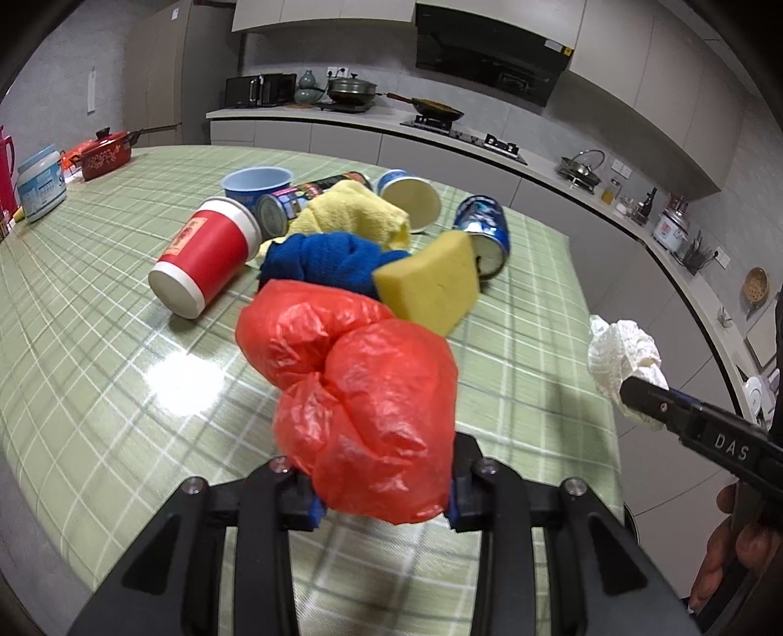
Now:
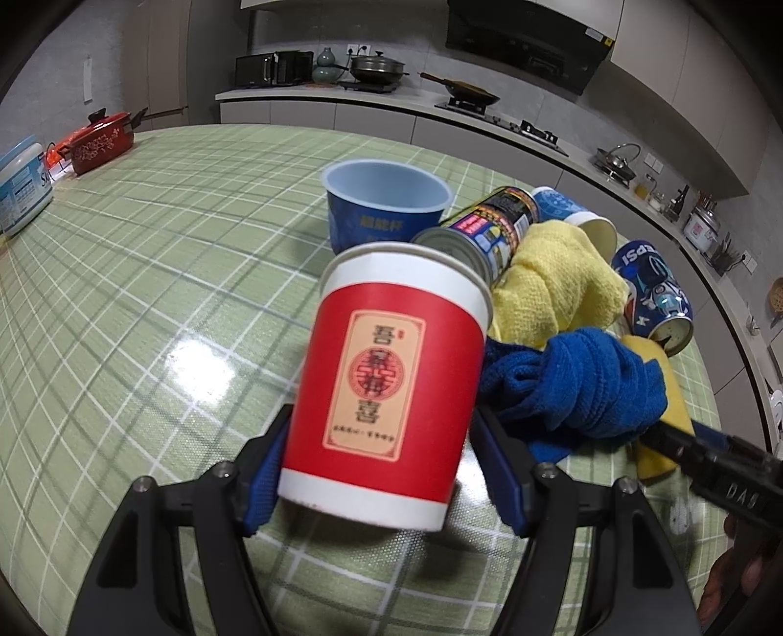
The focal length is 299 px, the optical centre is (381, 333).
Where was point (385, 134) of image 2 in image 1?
[355, 152]
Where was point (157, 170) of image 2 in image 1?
[148, 179]
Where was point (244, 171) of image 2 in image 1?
[201, 181]
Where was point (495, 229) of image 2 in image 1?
[300, 192]
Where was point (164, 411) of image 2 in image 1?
[128, 284]
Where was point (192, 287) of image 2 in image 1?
[155, 239]
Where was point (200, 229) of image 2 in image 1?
[167, 213]
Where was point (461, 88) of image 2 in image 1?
[426, 106]
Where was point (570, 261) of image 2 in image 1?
[337, 199]
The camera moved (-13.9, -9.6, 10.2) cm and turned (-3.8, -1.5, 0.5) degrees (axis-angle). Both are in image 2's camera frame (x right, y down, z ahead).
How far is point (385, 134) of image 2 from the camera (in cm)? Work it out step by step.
In image 1: (355, 152)
Lens distortion: too large to triangulate
Depth: about 129.7 cm
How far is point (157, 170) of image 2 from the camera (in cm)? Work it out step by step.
In image 1: (148, 179)
Lens distortion: too large to triangulate
Depth: about 27.6 cm
